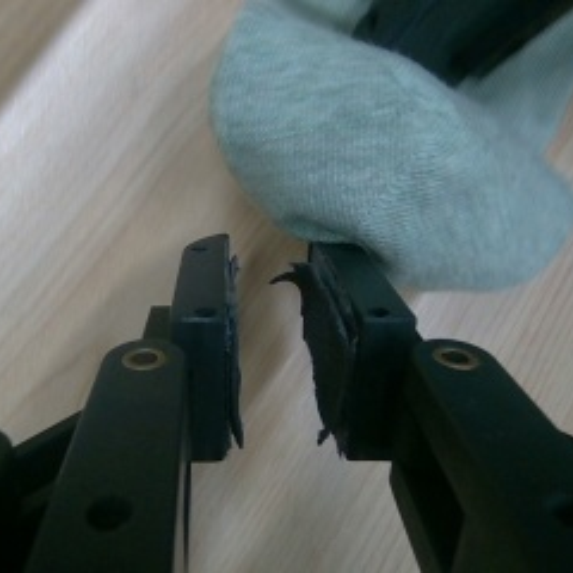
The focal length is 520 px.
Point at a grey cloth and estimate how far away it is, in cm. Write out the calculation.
Position in the image: (380, 163)
Opposite edges: (226, 46), (540, 268)
Size in the image = √((540 − 226)² + (268 − 46)²) = 385 px
Real size ≈ 6.6 cm
Depth = focal length × real size / size in the image = 520 × 6.6 / 385 = 8.9 cm
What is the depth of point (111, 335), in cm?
11.5
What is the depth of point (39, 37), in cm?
11.9
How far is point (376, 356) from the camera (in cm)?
7.4
